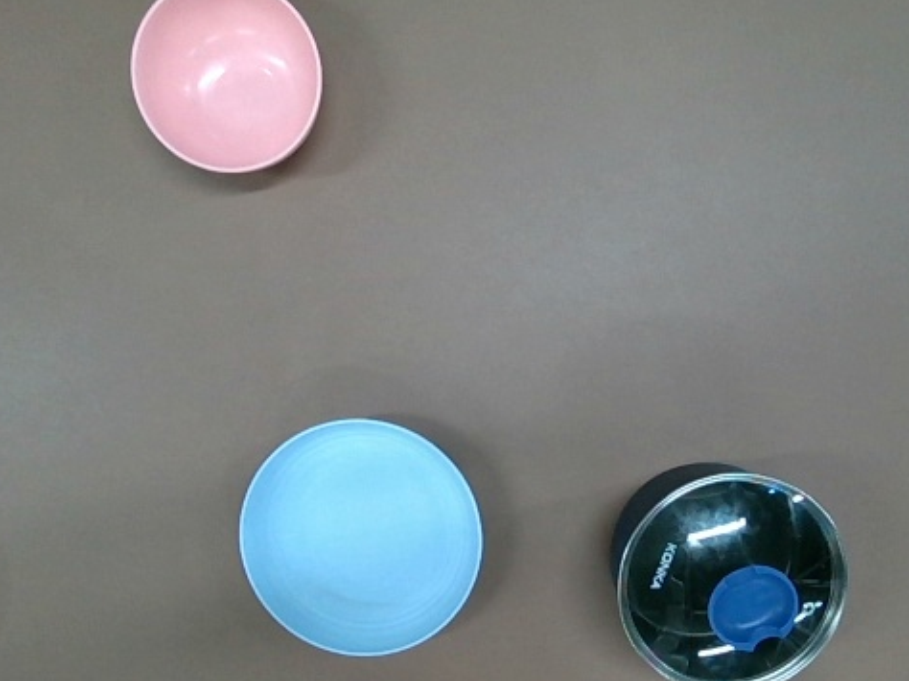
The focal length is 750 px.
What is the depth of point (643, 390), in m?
0.602
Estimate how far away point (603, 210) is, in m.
0.582
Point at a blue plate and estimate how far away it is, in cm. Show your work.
Pixel: (363, 538)
Edges: (240, 538), (482, 538)
Span in pixels = 482 - 240 = 242 px
Physical span ~ 18.6 cm
Distance from the camera = focal length * physical span / span in pixels = 750 * 18.6 / 242 = 57.6 cm
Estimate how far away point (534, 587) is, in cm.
62.6
